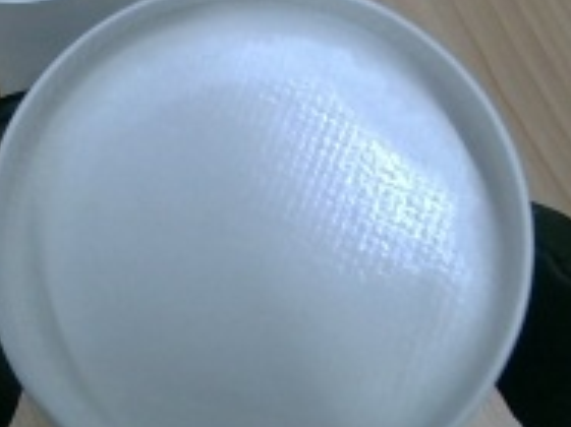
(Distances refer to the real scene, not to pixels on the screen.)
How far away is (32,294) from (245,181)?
0.028 meters

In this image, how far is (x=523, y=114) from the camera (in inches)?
11.52

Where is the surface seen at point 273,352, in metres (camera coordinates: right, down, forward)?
(-0.002, 0.015, 0.074)

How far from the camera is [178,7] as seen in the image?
0.257ft

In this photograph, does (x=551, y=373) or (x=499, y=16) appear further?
(x=499, y=16)

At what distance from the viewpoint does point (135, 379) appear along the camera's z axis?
0.072 metres

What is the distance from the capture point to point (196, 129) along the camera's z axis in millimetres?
78

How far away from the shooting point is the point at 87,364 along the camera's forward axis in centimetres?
7.2

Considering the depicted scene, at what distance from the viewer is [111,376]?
72 millimetres

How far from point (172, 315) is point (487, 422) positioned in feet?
0.721

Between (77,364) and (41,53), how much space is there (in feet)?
0.324

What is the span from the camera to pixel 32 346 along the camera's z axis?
0.071 meters

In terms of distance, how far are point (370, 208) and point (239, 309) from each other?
19 mm

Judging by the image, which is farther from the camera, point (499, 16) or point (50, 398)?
point (499, 16)

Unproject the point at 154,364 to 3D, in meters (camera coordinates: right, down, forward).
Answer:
(-0.015, 0.017, 0.073)

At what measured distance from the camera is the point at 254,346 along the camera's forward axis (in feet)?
0.244

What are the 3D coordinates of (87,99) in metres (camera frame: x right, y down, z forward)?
(-0.024, -0.014, 0.077)

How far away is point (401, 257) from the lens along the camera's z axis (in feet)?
0.257

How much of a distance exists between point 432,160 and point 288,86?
19 millimetres

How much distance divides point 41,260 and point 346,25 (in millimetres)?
46
